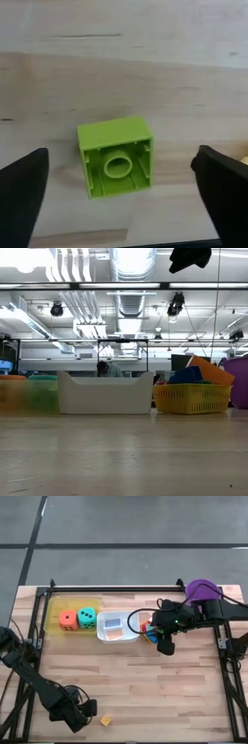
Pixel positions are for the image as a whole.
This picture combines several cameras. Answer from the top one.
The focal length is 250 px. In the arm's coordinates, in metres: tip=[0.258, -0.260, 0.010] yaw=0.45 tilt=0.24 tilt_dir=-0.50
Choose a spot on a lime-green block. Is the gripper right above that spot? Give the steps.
Lime-green block: at (116, 157)
Going straight down, the gripper lands at: (121, 156)
Error right in the picture ≈ -0.003 m
Error up in the picture ≈ 0.001 m
Picture right, in the arm's axes = (cos(yaw), sin(yaw)) = (cos(0.45), sin(0.45)) = (0.900, 0.435)
Picture up, in the arm's axes = (-sin(yaw), cos(yaw)) = (-0.435, 0.900)
Move = error right · picture right + error up · picture up = -0.003 · (0.900, 0.435) + 0.001 · (-0.435, 0.900) = (-0.003, 0.000) m
Goal = tip + move = (0.258, -0.260) + (-0.003, 0.000) = (0.255, -0.260) m
Length of the move = √((-0.003)² + 0.000²) = 0.003 m
Lined up (within 0.02 m)? 0.003 < 0.02, so yes
